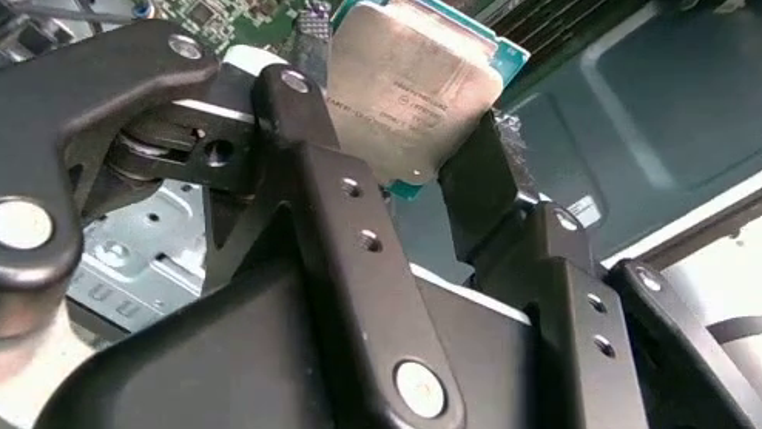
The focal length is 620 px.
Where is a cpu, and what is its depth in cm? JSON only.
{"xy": [415, 88], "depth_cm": 14.2}
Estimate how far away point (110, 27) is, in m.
0.35
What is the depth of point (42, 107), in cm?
7.6
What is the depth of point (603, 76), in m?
0.33
